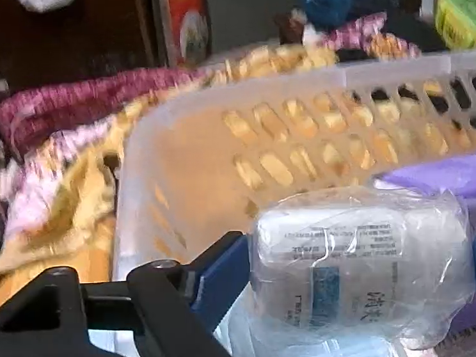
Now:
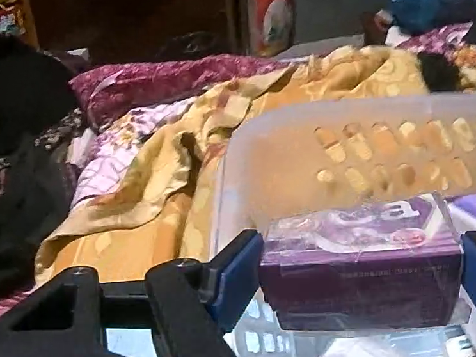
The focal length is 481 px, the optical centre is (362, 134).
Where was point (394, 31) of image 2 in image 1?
[309, 30]
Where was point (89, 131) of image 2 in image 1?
[13, 162]
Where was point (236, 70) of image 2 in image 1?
[153, 83]
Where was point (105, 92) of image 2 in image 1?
[25, 121]
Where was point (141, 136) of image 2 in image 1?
[65, 161]
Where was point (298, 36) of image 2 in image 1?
[215, 47]
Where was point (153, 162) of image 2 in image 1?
[79, 187]
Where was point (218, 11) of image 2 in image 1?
[133, 30]
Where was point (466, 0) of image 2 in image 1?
out of view
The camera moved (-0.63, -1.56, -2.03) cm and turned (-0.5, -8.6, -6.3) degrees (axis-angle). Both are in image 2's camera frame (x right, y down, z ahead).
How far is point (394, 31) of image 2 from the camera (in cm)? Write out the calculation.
Match in image 1: (309, 30)
Lens distortion: small
With the camera's turn undone = (309, 30) rotated by (0.5, 8.6, 6.3) degrees = (393, 25)
Parallax in y = 25 − 31 = -6 px, too small to triangulate
Depth by eye ≈ 156.8 cm
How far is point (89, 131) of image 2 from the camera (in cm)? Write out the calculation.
Match in image 1: (13, 162)
Lens distortion: too large to triangulate
Depth by eye ≈ 105.6 cm
